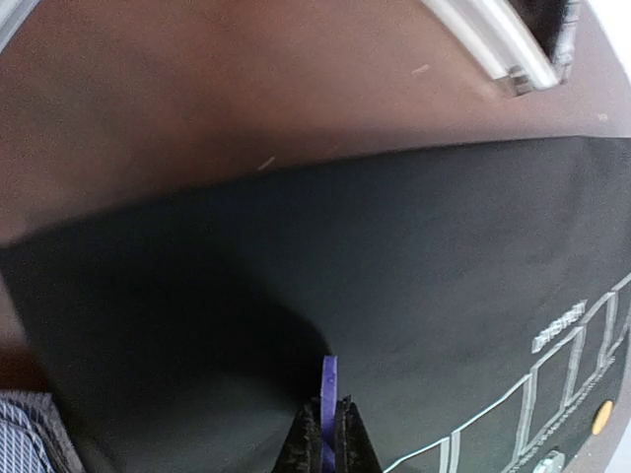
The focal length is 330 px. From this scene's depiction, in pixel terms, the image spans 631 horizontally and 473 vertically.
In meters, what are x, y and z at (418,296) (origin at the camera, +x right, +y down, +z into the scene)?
(0.037, 0.020, 0.128)

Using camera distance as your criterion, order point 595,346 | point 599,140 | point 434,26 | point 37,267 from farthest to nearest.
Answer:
point 595,346, point 599,140, point 434,26, point 37,267

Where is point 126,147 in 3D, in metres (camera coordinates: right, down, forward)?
(-0.063, -0.032, 0.090)

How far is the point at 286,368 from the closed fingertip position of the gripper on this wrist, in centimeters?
2.4

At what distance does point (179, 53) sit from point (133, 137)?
3.3 cm

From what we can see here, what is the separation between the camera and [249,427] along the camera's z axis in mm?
107

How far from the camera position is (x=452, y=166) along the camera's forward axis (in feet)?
0.429

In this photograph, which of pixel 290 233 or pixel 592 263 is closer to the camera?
pixel 290 233

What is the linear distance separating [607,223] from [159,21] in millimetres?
332

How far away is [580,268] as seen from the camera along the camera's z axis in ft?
0.650

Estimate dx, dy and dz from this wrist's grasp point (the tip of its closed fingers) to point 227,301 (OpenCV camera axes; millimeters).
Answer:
(-32, -35, 7)

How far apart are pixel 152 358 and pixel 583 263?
274mm

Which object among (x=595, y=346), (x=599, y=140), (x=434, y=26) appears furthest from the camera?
(x=595, y=346)

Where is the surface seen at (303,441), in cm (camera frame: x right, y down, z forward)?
(-0.5, 4.6, 6.8)

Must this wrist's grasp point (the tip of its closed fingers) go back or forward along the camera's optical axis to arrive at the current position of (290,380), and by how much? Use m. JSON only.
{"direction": "forward", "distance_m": 0.018}

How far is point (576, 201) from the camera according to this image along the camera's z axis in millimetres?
181

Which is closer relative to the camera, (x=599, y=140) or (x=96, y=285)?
(x=96, y=285)

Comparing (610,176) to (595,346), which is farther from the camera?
(595,346)

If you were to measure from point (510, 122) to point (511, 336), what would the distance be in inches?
4.87

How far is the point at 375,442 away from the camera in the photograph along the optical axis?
13.2 centimetres

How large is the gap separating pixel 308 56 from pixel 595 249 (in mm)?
256

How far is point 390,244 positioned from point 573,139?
192 millimetres

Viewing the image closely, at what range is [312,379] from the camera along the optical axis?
115 millimetres

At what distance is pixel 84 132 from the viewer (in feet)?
0.274

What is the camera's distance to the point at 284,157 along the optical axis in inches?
4.42

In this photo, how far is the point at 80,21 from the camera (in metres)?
0.076

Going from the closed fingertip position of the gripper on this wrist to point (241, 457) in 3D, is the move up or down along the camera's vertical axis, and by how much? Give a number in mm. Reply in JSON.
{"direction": "down", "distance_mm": 29}
